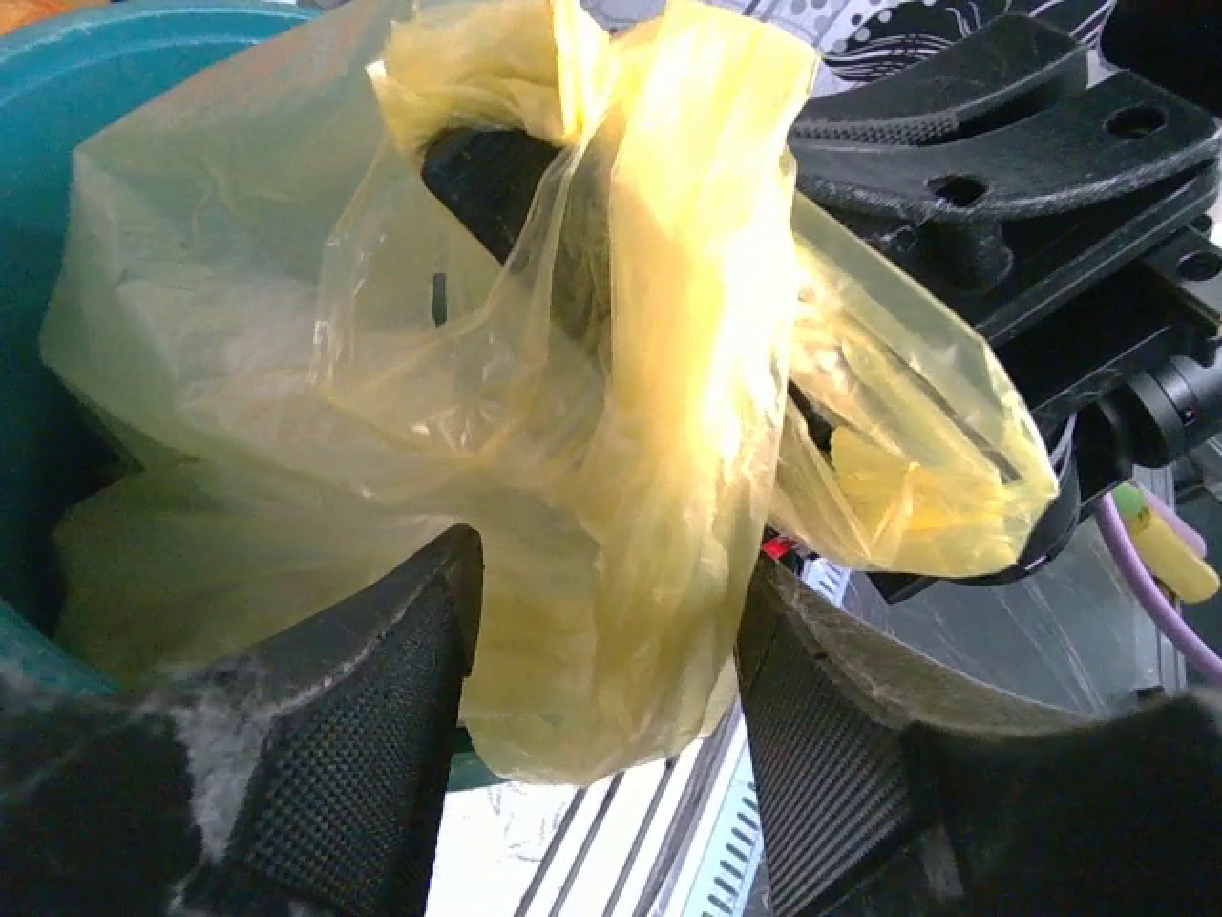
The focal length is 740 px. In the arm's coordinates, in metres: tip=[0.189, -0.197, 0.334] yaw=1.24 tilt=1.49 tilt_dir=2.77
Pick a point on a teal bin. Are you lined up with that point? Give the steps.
Teal bin: pixel (79, 71)
Going straight down, the gripper lands at: (602, 547)
Gap right in the image ≈ -0.139 m
Gap up in the image ≈ 0.121 m
Image right, in the arm's axes = (cos(yaw), sin(yaw)) = (cos(1.24), sin(1.24)) = (0.325, 0.946)
Image up, in the arm's axes = (-sin(yaw), cos(yaw)) = (-0.946, 0.325)
Move = gap right · image right + gap up · image up = -0.139 · (0.325, 0.946) + 0.121 · (-0.946, 0.325) = (-0.160, -0.092) m
Target = tip + move = (0.189, -0.197) + (-0.160, -0.092) = (0.029, -0.289) m
Distance to move = √((-0.160)² + (-0.092)²) = 0.185 m
Lined up (within 0.02 m)? 0.185 ≥ 0.02, so no
